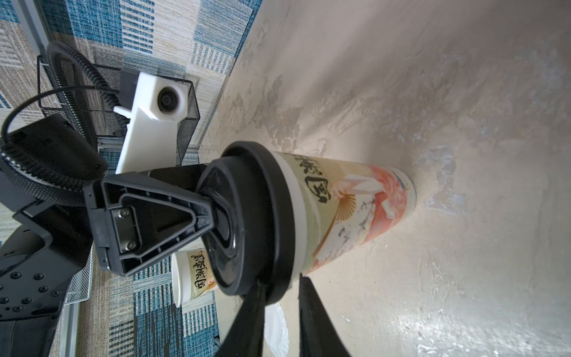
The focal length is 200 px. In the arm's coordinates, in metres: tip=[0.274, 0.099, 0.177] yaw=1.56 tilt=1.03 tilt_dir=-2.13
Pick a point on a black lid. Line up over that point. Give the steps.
Black lid: at (250, 242)
Where the gripper would land: (283, 291)
Gap right in the picture ≈ -0.004 m
Gap up in the picture ≈ 0.024 m
Picture right, in the arm's axes = (cos(yaw), sin(yaw)) = (cos(1.56), sin(1.56)) = (0.011, 1.000)
Picture up, in the arm's axes = (-sin(yaw), cos(yaw)) = (-1.000, 0.011)
Move = gap right × picture right + gap up × picture up = -0.004 × (0.011, 1.000) + 0.024 × (-1.000, 0.011) = (-0.024, -0.004) m
Goal = tip + move = (0.274, 0.099) + (-0.024, -0.004) = (0.250, 0.095) m
Distance to move = √((-0.024)² + (-0.004)²) = 0.024 m
Lined up to begin with (within 0.02 m)? 0.024 ≥ 0.02, so no
